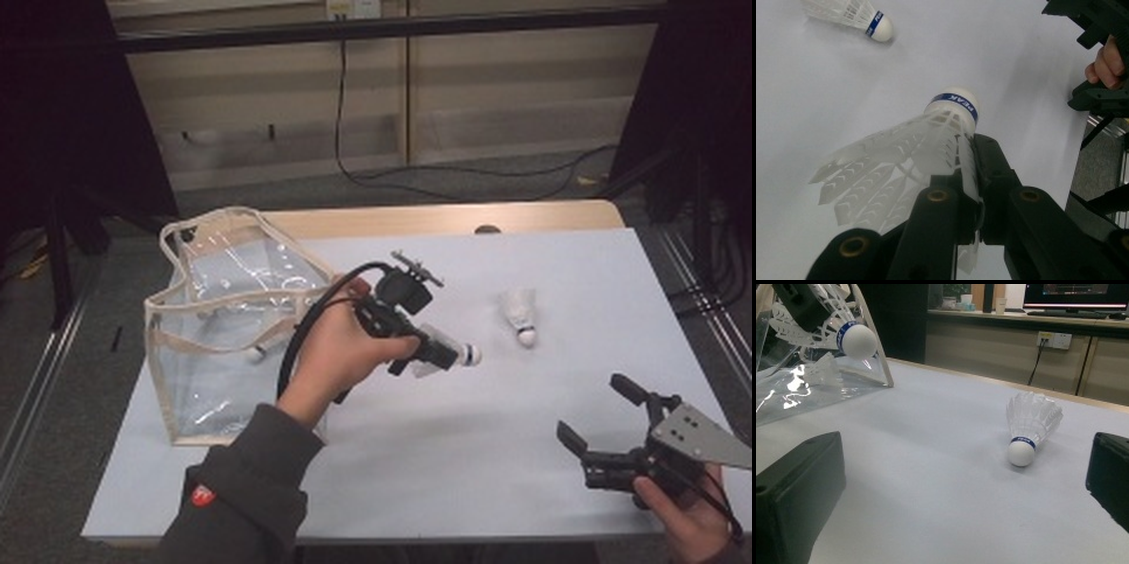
The scene depth at pixel (830,49) is 24.5 centimeters.
Seen from the camera, pixel (877,82) lies at a depth of 25.1 centimeters.
From the lens, pixel (1120,80) is about 25.3 centimeters away.
